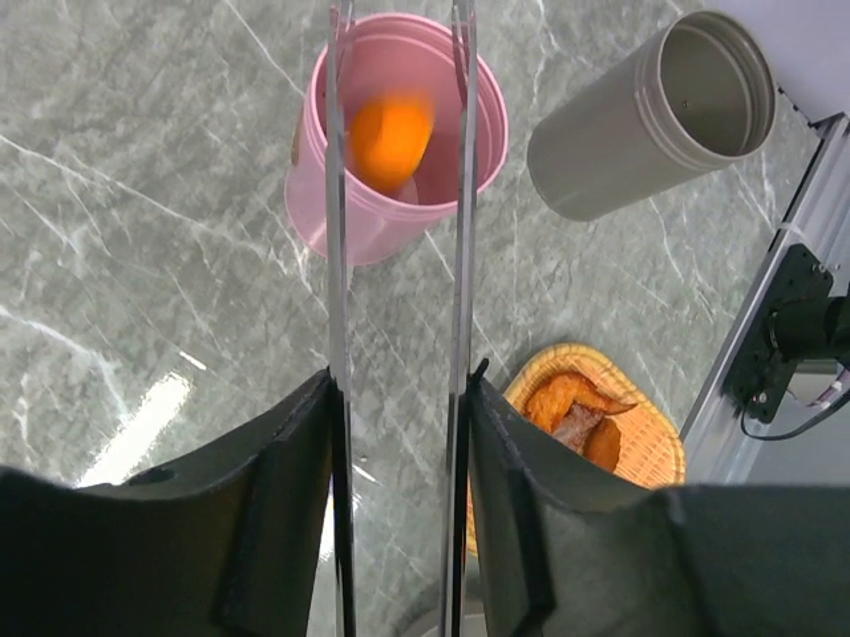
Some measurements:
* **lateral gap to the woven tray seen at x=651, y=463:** Right: 0.212m.
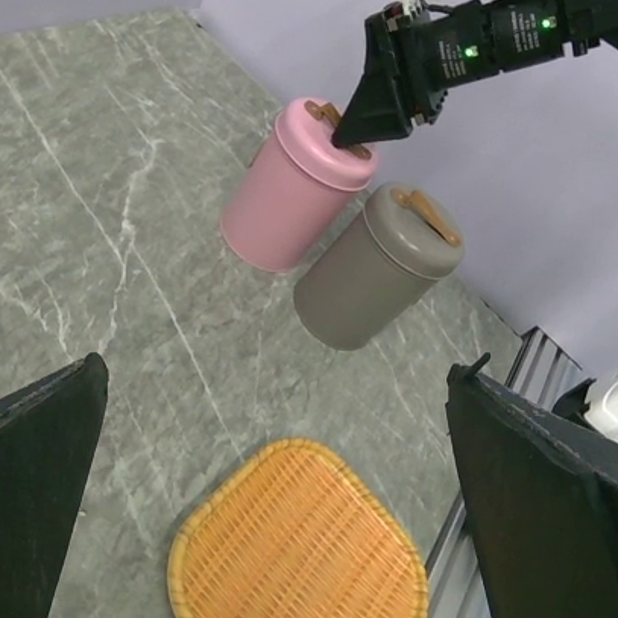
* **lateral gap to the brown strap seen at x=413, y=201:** Right: 0.109m.
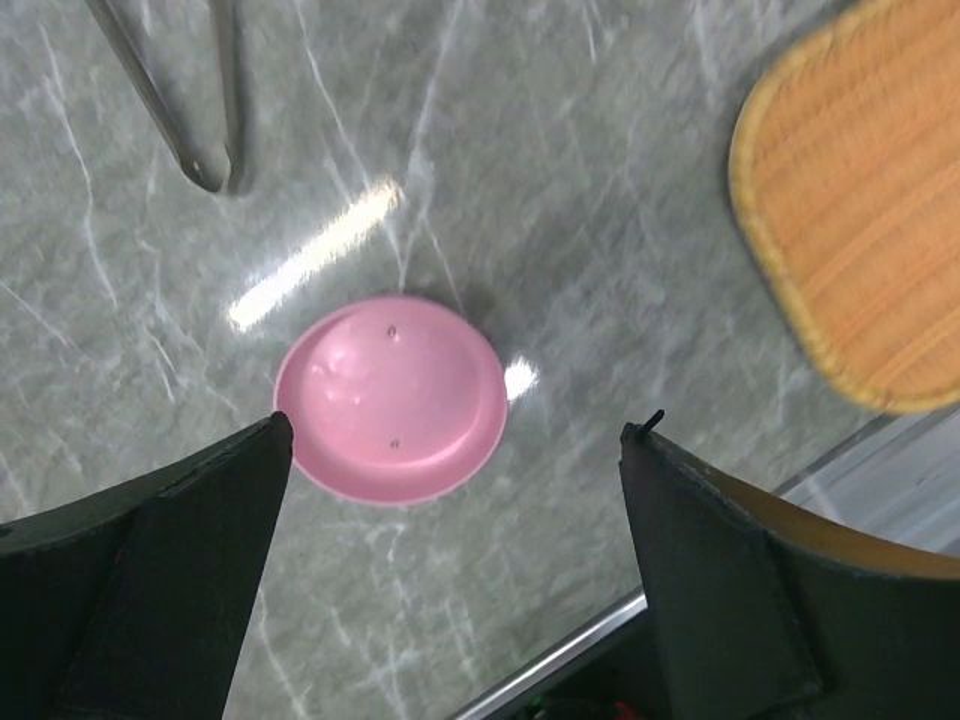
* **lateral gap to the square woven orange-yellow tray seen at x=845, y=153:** Right: 0.185m.
